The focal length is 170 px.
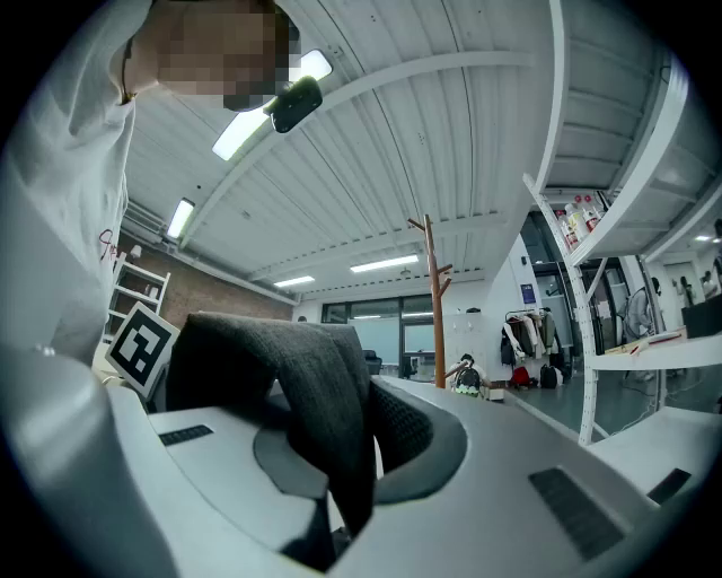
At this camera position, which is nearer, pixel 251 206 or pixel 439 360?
pixel 439 360

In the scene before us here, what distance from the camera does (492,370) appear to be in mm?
2736

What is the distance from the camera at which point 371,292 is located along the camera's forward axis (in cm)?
459.4

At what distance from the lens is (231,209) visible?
2.109 metres

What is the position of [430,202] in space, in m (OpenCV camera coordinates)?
(0.886, -1.174, 2.027)

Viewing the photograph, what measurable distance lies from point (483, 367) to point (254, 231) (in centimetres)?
485.8

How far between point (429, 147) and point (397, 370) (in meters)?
4.420

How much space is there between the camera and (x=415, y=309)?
14.215ft

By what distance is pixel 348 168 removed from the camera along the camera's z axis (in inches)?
65.42

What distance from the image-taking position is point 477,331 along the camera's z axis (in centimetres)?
285.8

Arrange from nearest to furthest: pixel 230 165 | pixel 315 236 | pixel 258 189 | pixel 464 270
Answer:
pixel 230 165 → pixel 258 189 → pixel 315 236 → pixel 464 270

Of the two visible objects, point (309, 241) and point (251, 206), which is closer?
point (251, 206)

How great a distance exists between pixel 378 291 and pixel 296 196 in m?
3.096

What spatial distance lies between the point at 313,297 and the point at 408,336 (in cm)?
310.3

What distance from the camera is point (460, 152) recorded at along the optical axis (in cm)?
134.8

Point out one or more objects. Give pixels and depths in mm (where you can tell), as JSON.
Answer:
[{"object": "dark grey woven backpack strap", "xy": [301, 384]}, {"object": "wooden coat rack", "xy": [434, 301], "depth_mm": 602}]

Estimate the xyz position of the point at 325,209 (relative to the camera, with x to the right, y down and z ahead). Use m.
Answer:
(-0.537, -1.153, 2.237)

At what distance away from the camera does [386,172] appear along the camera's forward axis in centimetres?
168.7
